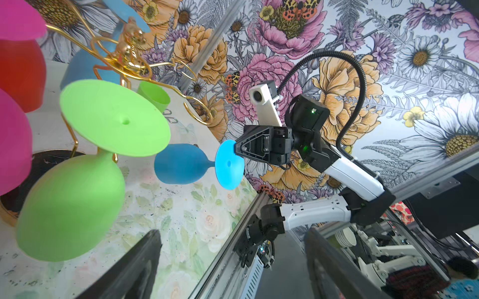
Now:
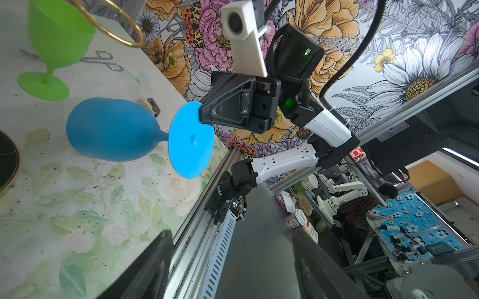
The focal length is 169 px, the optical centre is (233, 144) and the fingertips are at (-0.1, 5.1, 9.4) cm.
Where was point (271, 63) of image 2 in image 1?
[288, 118]
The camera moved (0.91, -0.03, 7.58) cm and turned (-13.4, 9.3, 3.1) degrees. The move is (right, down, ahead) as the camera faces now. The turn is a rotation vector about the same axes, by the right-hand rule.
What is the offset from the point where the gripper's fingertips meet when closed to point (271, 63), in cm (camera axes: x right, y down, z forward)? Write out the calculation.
Match in image 1: (288, 118)
Lens distortion: small, but non-square pixels can throw off triangulation
Depth by eye: about 27.7 cm
Right of the camera: about 6.3 cm
Down from the camera: about -12.4 cm
Offset = (right, down, depth) - fingertips = (6.3, -12.4, 27.7) - (-0.1, 5.1, 9.4) = (6.4, -17.5, 18.3) cm
Would closing now pinch that exact spot? no
